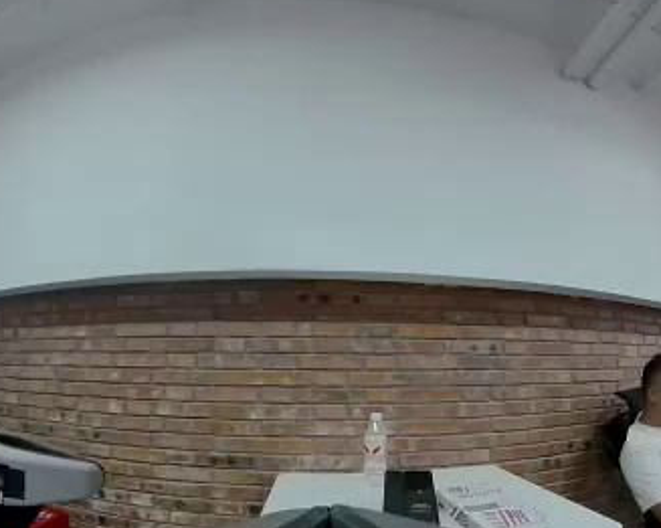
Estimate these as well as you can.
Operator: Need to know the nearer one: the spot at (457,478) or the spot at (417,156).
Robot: The spot at (457,478)
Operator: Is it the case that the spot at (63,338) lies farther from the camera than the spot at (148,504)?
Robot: Yes
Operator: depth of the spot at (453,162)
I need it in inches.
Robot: 47.6 inches
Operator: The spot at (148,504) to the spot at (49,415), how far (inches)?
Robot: 23.5 inches
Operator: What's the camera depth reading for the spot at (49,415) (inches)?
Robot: 35.8 inches
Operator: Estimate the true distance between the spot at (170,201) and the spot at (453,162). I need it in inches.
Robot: 42.4 inches
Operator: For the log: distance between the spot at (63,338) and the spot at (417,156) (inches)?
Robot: 63.7 inches
